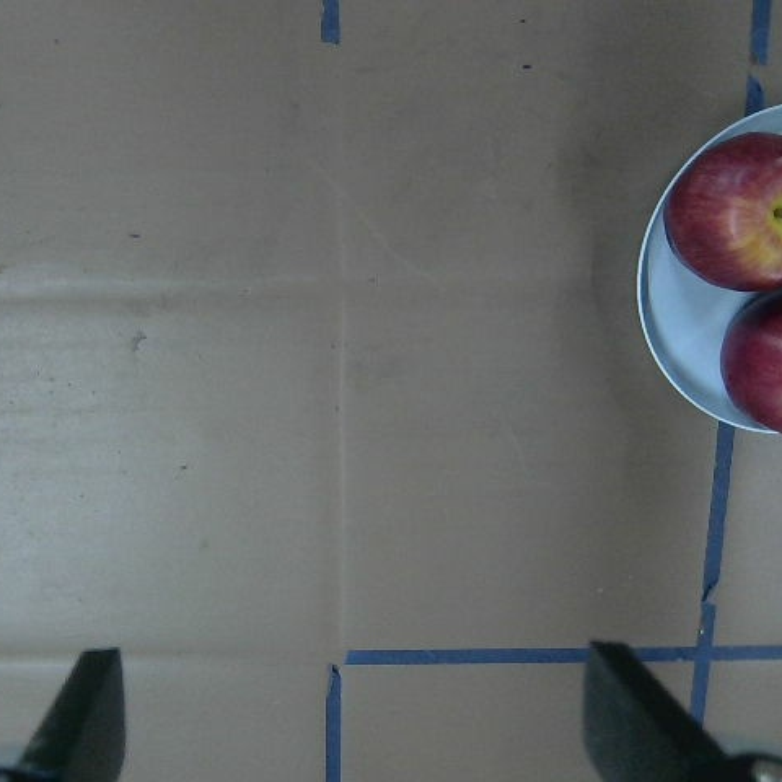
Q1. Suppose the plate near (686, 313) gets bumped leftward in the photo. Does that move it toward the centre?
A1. Yes.

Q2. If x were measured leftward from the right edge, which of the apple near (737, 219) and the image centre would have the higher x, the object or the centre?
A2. The centre.

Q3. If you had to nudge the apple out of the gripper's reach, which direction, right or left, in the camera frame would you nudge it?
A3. Right.

